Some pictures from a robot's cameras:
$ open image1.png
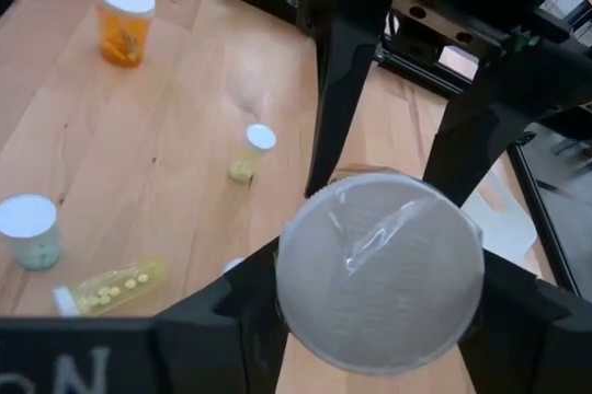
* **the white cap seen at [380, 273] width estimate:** 45 millimeters
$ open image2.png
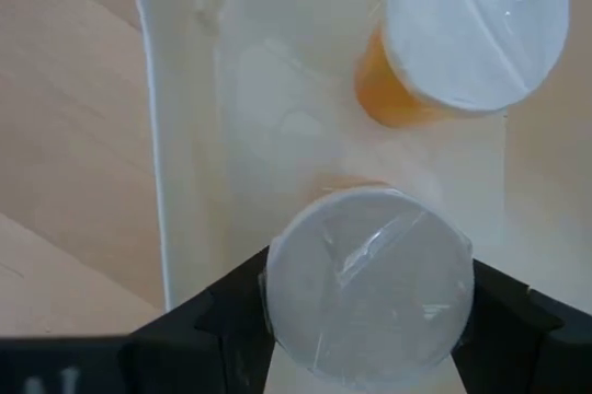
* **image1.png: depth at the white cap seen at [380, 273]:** 75 millimeters
